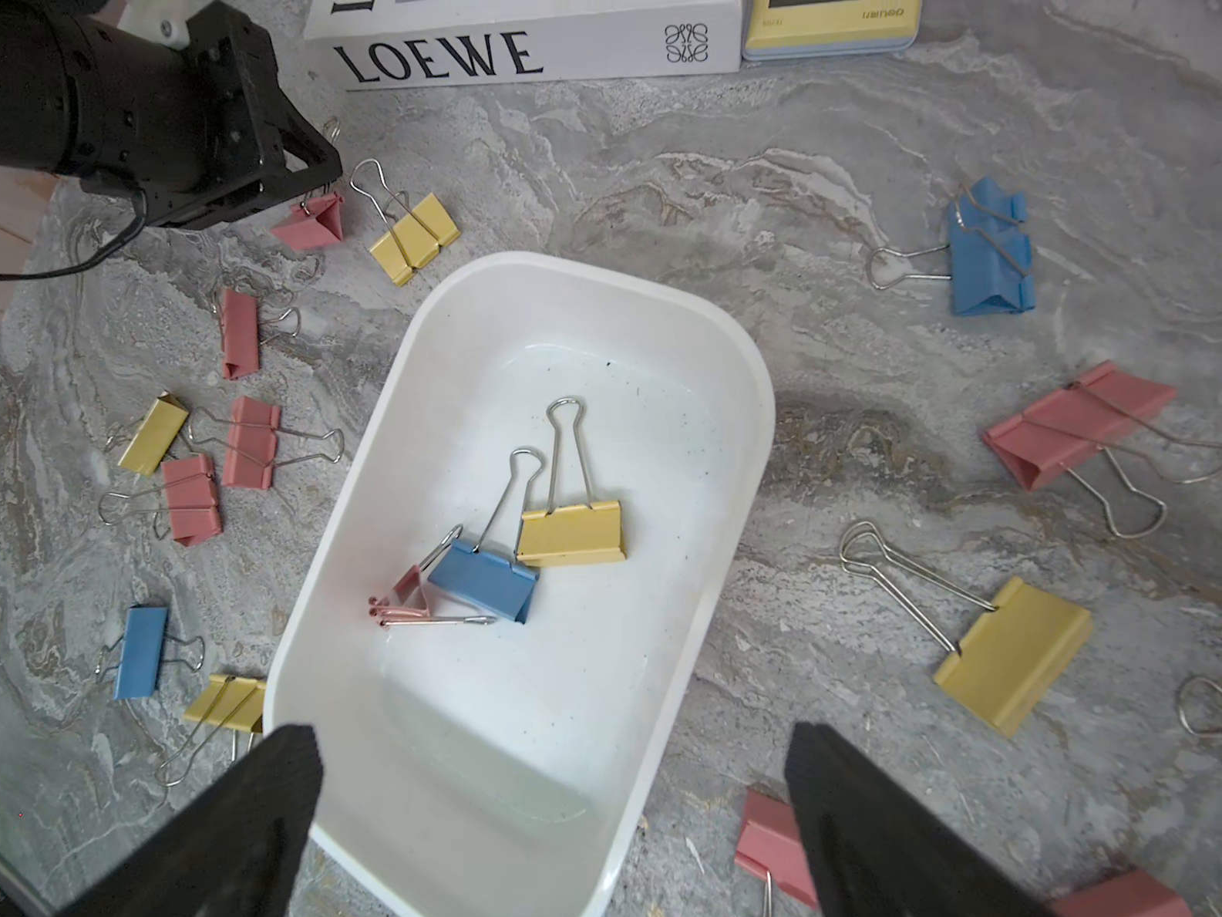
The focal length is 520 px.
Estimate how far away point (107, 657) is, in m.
0.342
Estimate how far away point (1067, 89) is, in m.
0.235
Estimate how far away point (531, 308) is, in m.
0.260
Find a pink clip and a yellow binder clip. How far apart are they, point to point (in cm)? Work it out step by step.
Pink clip: at (1077, 419), depth ≈ 20.1 cm
Yellow binder clip: at (1015, 650), depth ≈ 19.5 cm
Offset in the image plane ≈ 8.7 cm
Depth offset = 20.1 - 19.5 = 0.6 cm
Total distance = √(offset in the image plane² + depth offset²) = √(8.7² + 0.6²) = 8.7 cm
